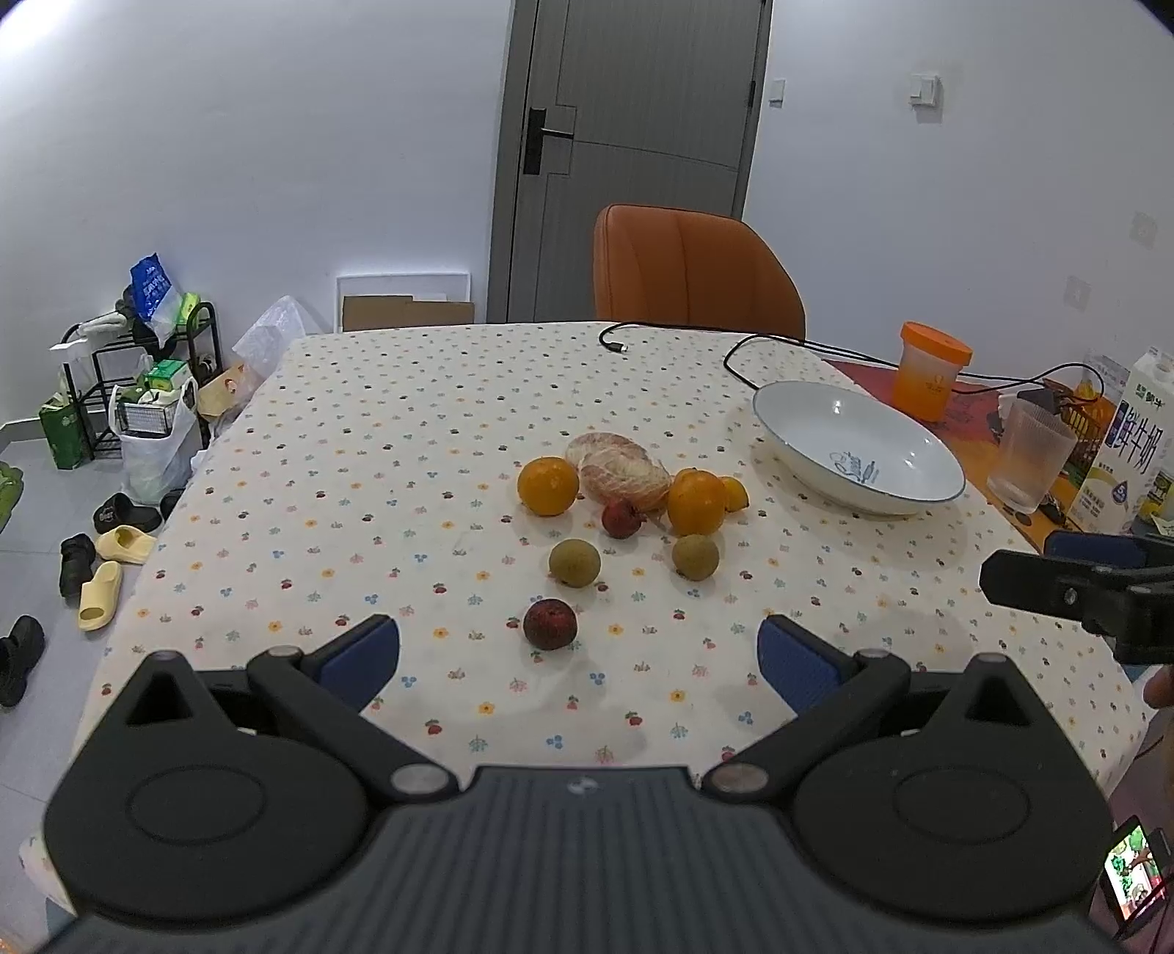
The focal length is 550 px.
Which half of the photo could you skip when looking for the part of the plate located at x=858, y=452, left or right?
left
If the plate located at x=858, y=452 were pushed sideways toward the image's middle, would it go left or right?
left
